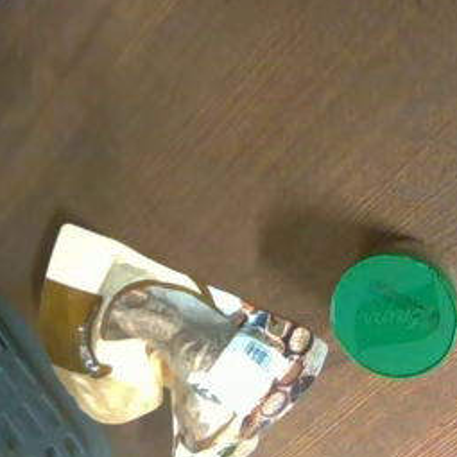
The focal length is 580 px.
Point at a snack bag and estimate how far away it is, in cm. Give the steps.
Position in the image: (144, 332)
Opposite edges: (39, 320), (269, 424)
Apparent size = sqrt((269 - 39)^2 + (424 - 320)^2) = 252 px
Real size: about 18.2 cm
Depth = focal length * real size / apparent size = 580 * 18.2 / 252 = 41.9 cm
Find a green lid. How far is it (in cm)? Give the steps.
Position in the image: (395, 309)
Opposite edges: (395, 255), (395, 377)
Apparent size = 377 - 255 = 122 px
Real size: about 6.4 cm
Depth = focal length * real size / apparent size = 580 * 6.4 / 122 = 30.4 cm
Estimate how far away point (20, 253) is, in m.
0.502
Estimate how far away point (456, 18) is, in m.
0.372
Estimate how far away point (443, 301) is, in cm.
29.7
